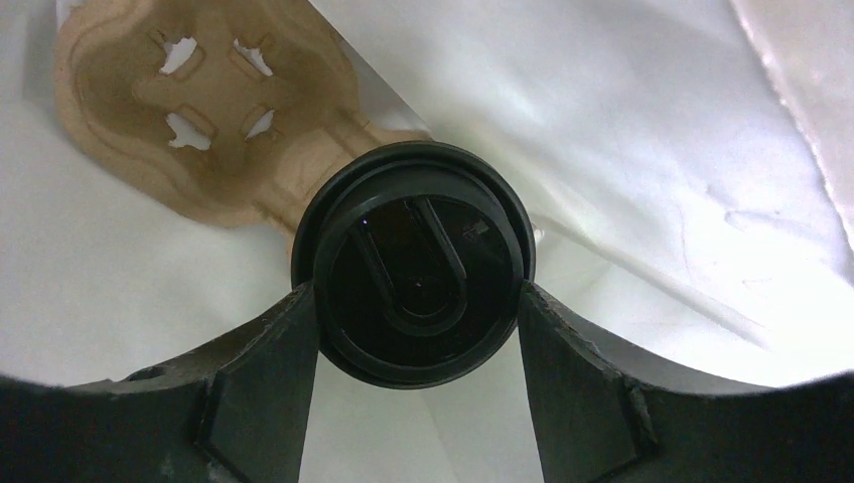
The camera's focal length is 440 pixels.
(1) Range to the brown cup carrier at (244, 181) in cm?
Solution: 23.4 cm.
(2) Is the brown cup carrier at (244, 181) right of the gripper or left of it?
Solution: Left.
